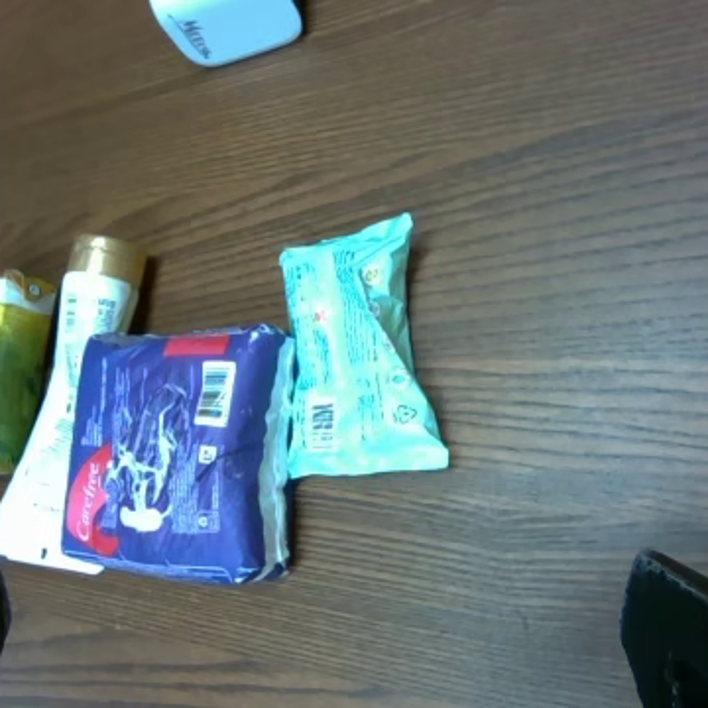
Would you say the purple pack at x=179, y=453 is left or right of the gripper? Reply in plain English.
The purple pack at x=179, y=453 lies to the gripper's left.
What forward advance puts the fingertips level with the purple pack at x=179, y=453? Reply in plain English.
Looking down the gripper's axis, the fingertips are behind the purple pack at x=179, y=453 by 7.8 inches.
